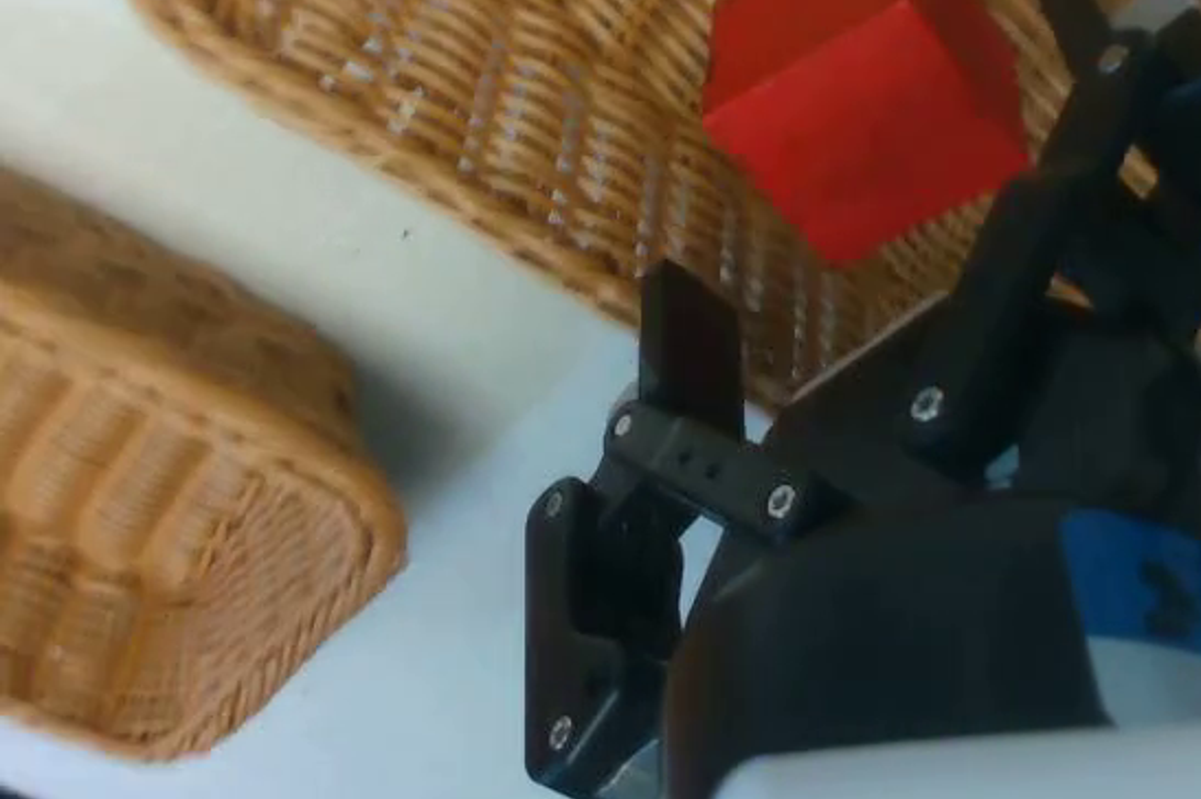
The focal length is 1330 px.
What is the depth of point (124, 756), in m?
0.462
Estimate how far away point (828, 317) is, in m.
0.346
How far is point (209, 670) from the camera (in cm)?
45.2
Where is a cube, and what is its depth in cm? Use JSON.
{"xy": [863, 75], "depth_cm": 26.4}
